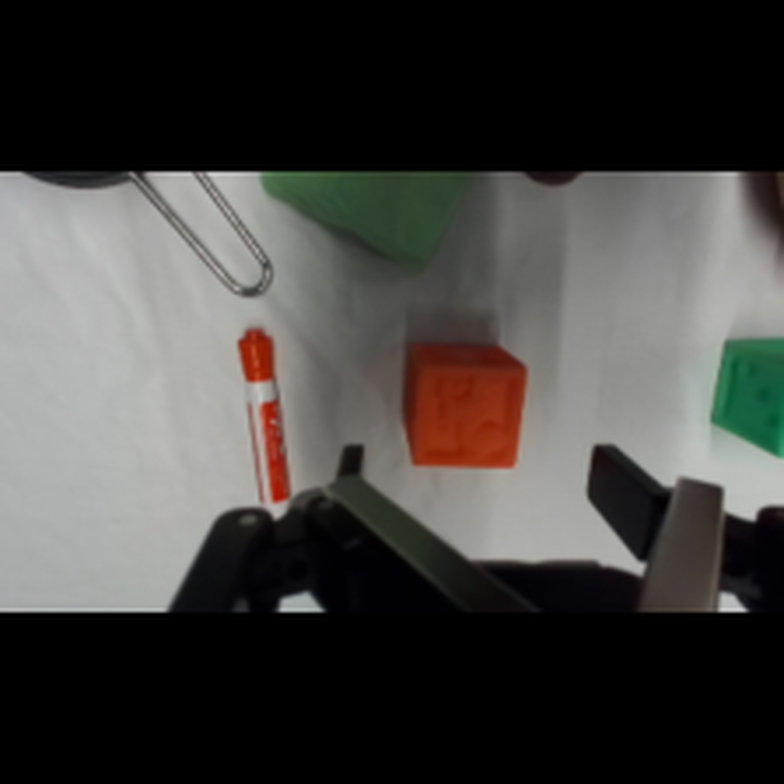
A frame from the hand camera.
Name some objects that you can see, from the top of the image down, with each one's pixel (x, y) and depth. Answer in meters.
- green block: [404, 215]; 0.210 m
- red marker: [257, 351]; 0.238 m
- green block: [750, 379]; 0.246 m
- orange cube block: [463, 404]; 0.216 m

